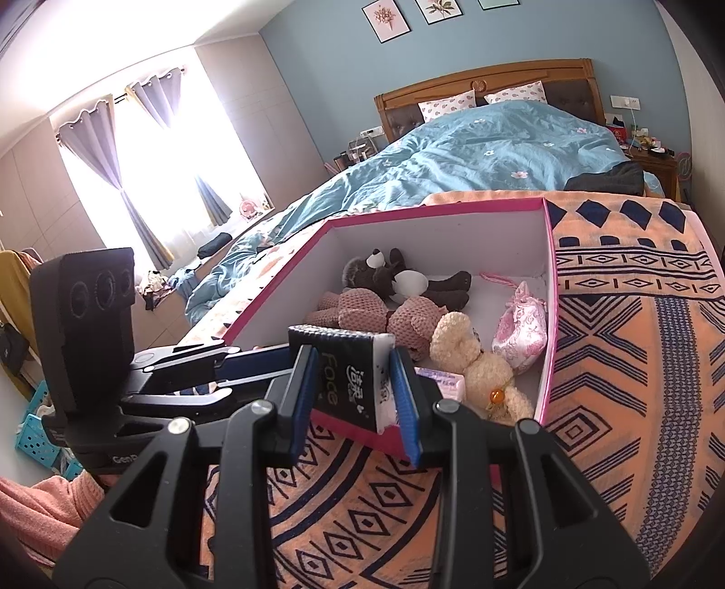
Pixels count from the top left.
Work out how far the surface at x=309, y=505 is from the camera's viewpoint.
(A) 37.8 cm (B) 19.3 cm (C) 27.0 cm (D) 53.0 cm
B
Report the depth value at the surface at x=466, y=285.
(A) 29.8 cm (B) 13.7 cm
A
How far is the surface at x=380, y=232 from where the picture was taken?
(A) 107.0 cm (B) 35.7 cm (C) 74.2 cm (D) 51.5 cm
B
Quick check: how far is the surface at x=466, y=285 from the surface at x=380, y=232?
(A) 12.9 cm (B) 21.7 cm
A
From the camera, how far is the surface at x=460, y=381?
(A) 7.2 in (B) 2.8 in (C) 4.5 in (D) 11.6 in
A
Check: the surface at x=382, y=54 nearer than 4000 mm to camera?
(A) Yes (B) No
A
